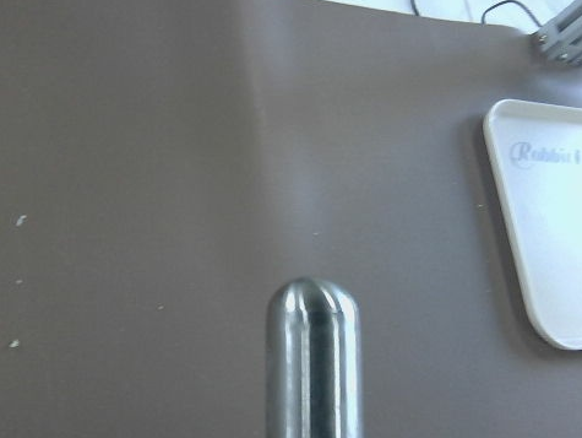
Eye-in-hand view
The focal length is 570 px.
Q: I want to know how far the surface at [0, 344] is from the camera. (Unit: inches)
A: 11.1 inches or so.
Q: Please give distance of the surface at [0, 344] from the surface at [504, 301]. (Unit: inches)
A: Looks like 12.5 inches.
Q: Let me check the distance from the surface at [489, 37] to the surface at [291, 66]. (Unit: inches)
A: roughly 7.7 inches
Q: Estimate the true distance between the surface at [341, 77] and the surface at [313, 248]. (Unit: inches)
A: I get 5.4 inches.
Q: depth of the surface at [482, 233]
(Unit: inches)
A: It's 16.3 inches away.
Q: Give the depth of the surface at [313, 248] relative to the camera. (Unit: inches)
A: About 14.3 inches.
